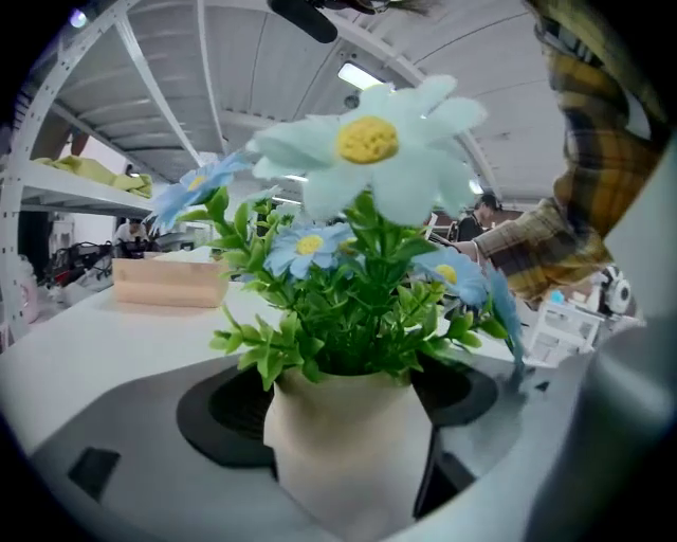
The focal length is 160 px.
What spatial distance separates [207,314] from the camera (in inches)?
8.59
